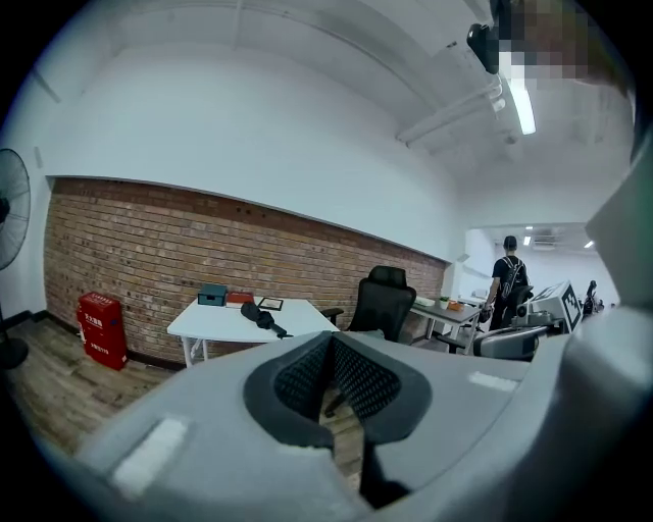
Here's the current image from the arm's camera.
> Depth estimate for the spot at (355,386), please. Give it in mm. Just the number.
70
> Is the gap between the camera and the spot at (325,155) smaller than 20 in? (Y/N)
N
